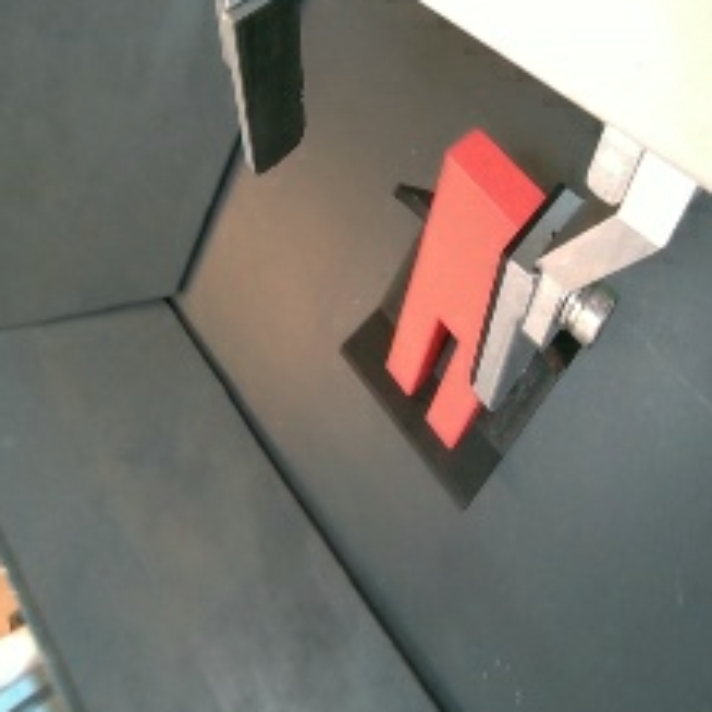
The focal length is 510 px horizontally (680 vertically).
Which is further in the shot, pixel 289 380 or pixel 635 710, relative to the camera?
pixel 289 380

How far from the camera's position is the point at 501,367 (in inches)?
4.76

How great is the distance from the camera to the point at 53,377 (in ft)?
1.546

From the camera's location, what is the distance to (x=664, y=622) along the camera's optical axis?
0.316m

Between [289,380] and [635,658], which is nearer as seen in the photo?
[635,658]

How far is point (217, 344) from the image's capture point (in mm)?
477

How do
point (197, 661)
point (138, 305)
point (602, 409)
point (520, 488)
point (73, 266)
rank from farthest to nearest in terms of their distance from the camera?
1. point (138, 305)
2. point (73, 266)
3. point (197, 661)
4. point (520, 488)
5. point (602, 409)

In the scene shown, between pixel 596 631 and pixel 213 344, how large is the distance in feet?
1.166

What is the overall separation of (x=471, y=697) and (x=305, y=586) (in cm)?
14.2

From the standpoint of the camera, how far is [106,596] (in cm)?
41.0

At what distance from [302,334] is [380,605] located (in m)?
0.180

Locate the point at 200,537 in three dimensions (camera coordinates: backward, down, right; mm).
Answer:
(-426, 114, -130)

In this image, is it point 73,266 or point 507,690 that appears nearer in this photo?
point 507,690

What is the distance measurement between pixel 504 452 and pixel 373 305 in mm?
125

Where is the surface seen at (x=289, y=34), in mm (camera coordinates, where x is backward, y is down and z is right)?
(-142, -68, -19)

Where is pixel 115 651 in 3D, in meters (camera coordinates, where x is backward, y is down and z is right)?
(-0.397, 0.174, -0.188)

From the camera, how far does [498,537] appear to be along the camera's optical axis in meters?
0.364

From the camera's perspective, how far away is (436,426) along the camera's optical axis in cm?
34.5

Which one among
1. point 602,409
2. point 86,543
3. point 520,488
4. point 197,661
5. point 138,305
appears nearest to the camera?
point 602,409

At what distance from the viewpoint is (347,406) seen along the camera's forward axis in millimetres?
414

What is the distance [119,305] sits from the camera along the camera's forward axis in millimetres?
499

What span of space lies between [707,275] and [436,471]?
180 mm

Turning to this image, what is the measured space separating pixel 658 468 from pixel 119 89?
442 millimetres
